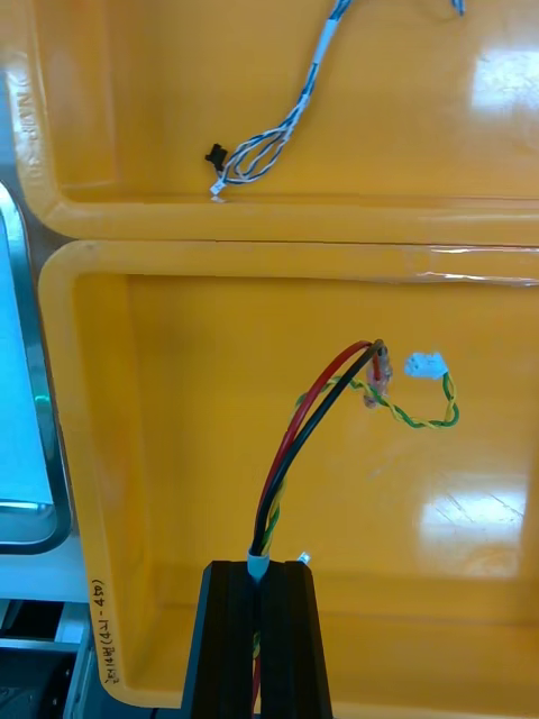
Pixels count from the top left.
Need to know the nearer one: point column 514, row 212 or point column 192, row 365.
Point column 514, row 212.

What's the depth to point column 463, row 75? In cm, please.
22.1 cm.

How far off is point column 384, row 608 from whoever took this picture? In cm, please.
33.9 cm.

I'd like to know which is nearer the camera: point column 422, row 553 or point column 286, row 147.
Point column 286, row 147.

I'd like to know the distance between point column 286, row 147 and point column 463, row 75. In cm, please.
9.4 cm.

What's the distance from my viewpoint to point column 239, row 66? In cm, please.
22.5 cm.

